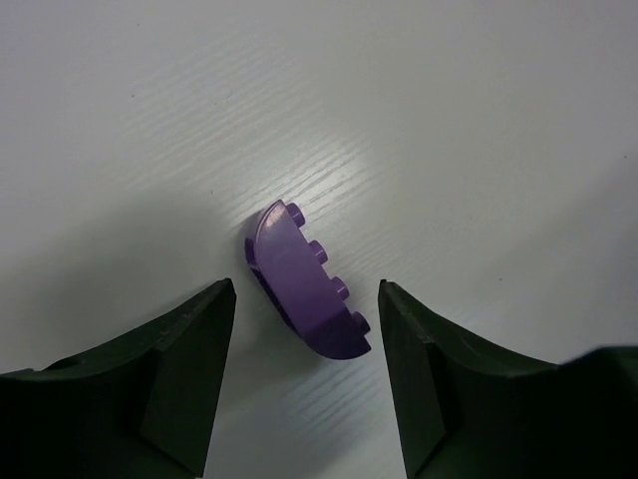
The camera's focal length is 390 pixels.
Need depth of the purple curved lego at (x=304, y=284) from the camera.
Close to 13.5 centimeters.
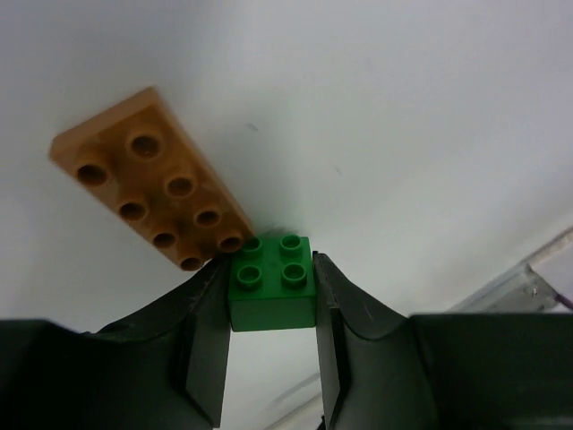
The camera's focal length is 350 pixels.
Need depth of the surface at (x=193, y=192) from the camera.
Close to 10.4 centimeters.
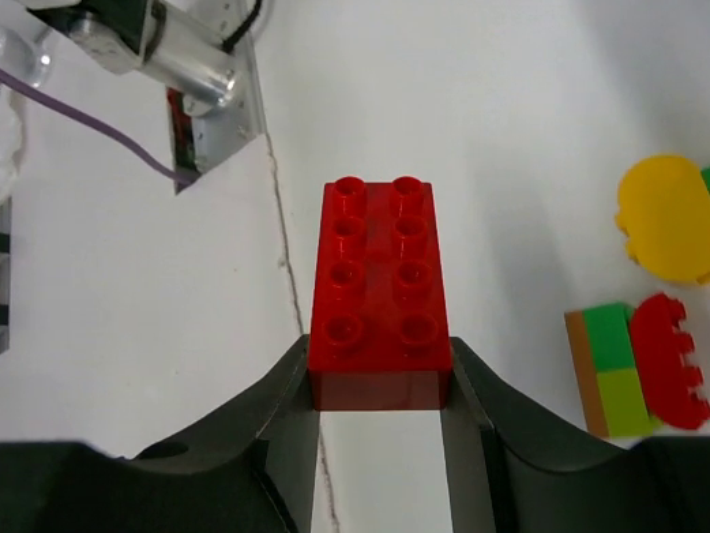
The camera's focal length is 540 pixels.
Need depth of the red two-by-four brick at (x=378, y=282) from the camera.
Close to 13.3 centimeters.
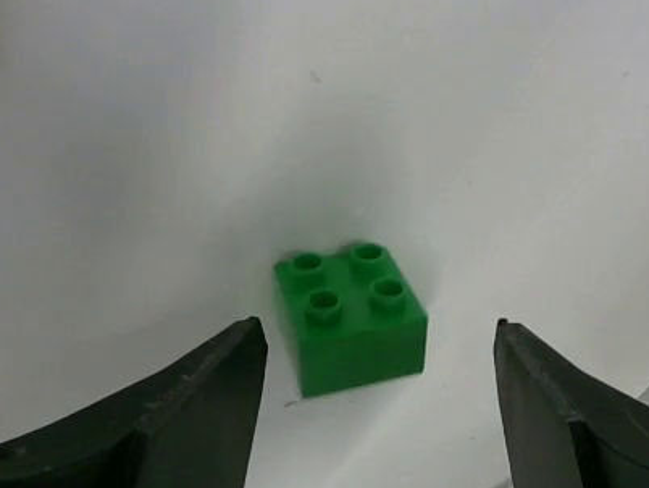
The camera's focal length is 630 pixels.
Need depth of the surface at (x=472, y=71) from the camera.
Close to 14.8 centimeters.
